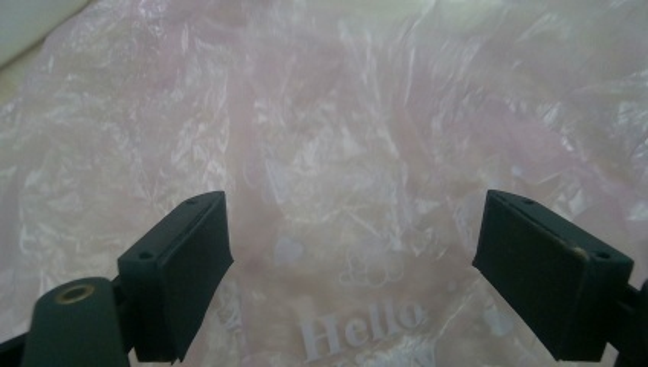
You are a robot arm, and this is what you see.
> Depth check: is point (x=557, y=326) in front of the bag at pixel (x=344, y=153) from the camera's point of view? Write 1 for yes and 0 for no.
1
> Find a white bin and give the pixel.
I can't spot any white bin.
> Find the difference in distance from the camera, point (x=159, y=120) versus point (x=152, y=289).
Around 6.9 cm, I think.
